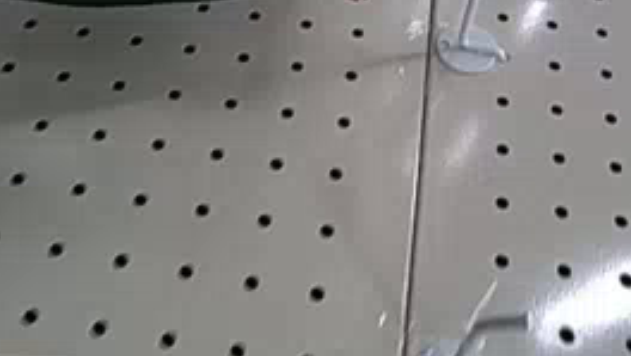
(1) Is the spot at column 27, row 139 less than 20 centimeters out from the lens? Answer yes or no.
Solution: no
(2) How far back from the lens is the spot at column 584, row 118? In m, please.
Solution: The depth is 0.271 meters.
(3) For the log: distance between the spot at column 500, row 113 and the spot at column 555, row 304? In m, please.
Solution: That's roughly 0.099 meters.
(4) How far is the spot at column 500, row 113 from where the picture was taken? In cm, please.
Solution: Close to 27.0 centimeters.
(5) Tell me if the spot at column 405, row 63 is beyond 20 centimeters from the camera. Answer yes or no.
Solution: yes
